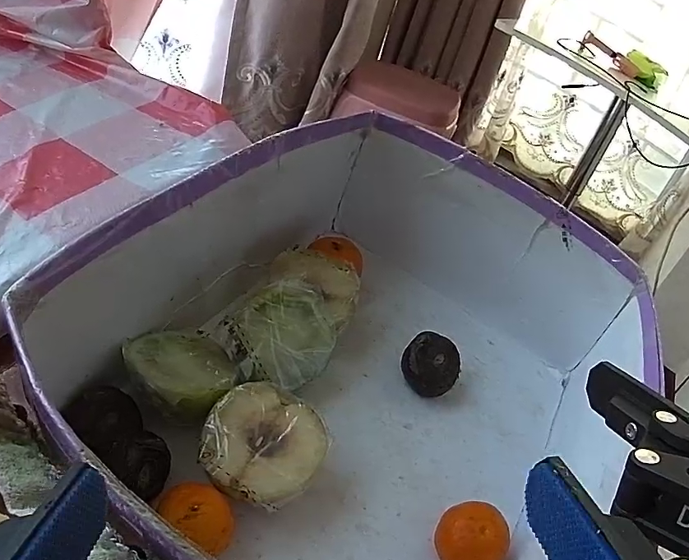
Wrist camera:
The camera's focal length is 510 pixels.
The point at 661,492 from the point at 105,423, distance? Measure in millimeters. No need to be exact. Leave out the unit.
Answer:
238
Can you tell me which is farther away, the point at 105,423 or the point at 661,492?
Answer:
point at 105,423
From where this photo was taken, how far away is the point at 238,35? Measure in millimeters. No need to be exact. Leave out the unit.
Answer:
1030
